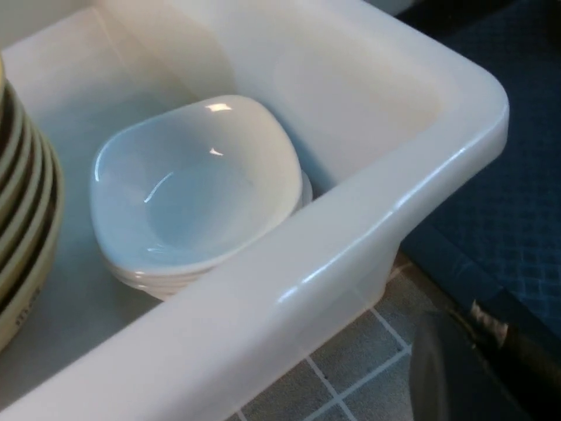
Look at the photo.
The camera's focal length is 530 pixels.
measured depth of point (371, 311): 31 cm.
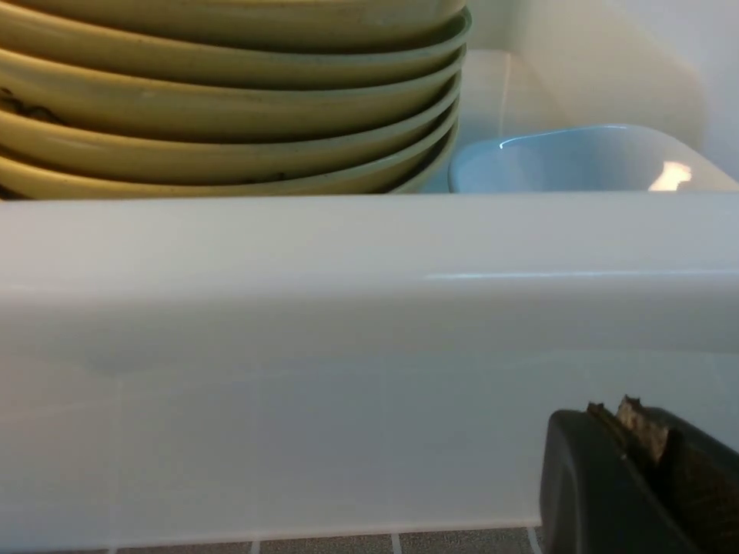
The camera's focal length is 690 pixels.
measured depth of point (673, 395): 17 cm.
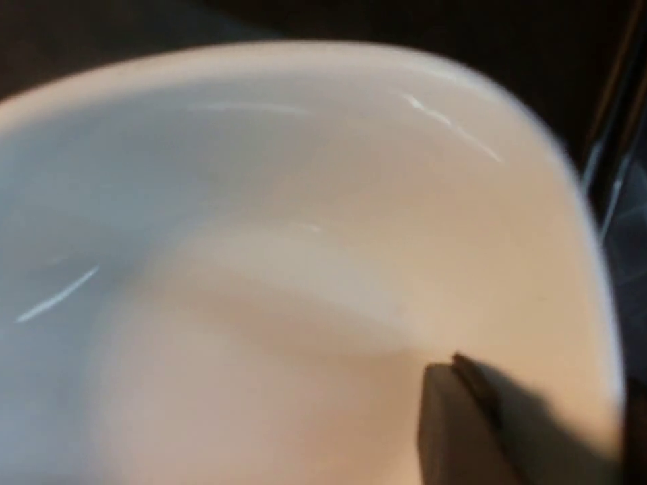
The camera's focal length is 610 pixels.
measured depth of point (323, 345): 13 cm.
